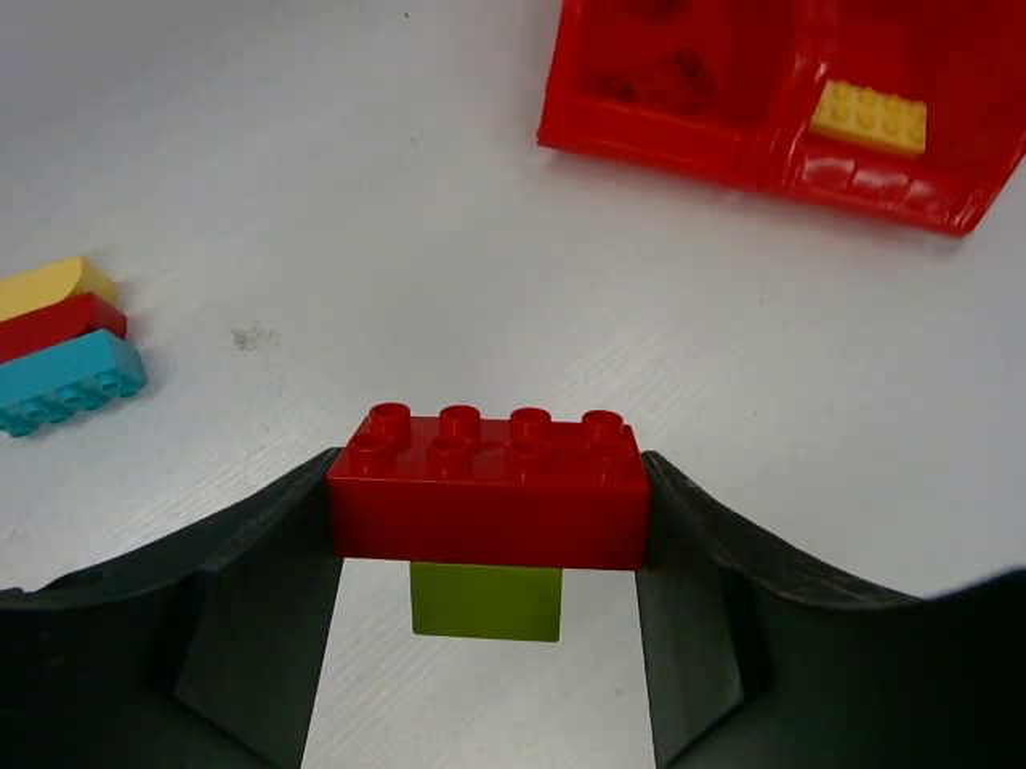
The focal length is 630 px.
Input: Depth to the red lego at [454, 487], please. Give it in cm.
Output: It's roughly 11.9 cm from the lens.
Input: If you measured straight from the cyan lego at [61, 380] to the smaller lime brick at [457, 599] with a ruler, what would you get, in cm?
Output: Approximately 23.1 cm.
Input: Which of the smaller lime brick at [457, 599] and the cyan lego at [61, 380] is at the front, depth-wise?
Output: The closer one is the smaller lime brick.
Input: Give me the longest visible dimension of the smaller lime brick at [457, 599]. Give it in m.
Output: I'd put the smaller lime brick at [457, 599] at 0.031 m.
